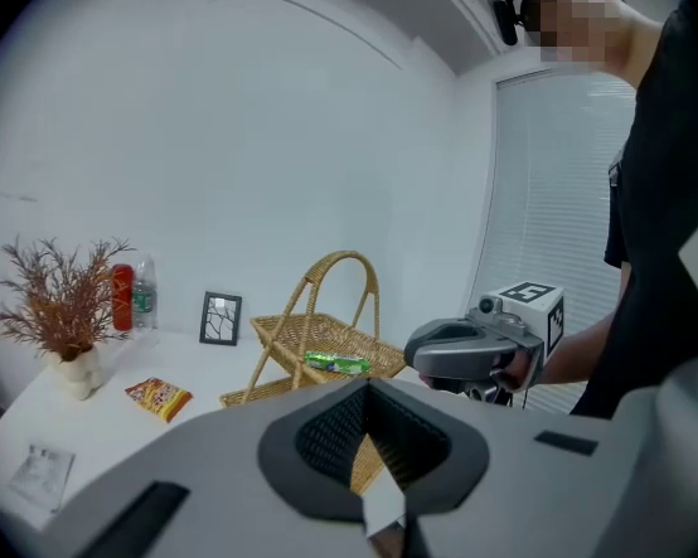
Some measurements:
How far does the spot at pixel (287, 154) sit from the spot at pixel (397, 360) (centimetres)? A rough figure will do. About 65 cm.
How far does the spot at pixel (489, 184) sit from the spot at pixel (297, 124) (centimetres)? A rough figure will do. About 82 cm.
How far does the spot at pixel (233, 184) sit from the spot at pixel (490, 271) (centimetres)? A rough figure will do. About 96 cm.
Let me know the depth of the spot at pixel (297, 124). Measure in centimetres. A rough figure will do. It's about 53 cm away.
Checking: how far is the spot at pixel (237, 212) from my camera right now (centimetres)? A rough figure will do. Estimated at 52 cm.
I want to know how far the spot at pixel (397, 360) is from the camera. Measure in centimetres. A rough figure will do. Close to 26 cm.
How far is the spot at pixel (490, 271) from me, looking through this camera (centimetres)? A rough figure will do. Depth: 65 cm.
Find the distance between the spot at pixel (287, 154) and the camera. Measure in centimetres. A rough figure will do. It's 54 cm away.
